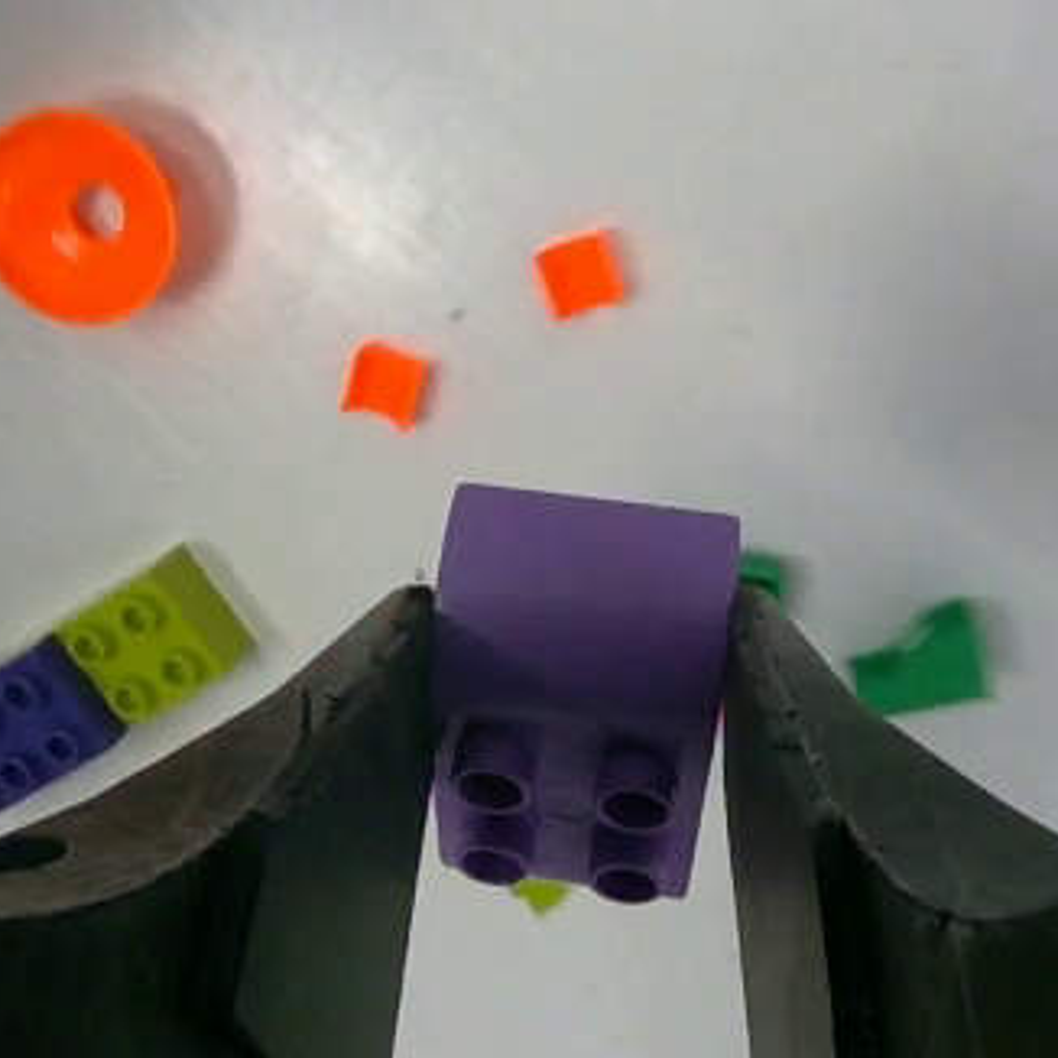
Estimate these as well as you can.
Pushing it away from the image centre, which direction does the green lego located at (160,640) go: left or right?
left
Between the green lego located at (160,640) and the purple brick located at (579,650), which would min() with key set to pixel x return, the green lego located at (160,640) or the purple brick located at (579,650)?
the green lego
